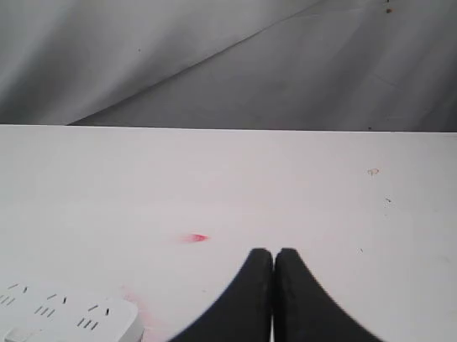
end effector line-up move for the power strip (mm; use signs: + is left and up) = [+145, -133]
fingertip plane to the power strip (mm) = 144
